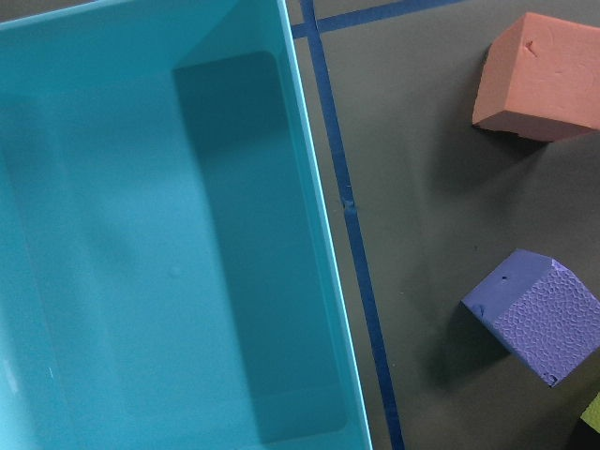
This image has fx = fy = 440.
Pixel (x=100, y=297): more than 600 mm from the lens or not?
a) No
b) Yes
a) No
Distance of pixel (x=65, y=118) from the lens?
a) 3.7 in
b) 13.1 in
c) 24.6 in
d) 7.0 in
b) 13.1 in
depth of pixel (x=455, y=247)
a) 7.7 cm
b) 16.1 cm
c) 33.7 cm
c) 33.7 cm
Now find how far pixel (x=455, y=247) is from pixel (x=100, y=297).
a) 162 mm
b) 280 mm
b) 280 mm
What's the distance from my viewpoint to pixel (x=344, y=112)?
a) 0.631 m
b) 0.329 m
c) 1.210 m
b) 0.329 m
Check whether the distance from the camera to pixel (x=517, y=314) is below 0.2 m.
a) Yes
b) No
b) No
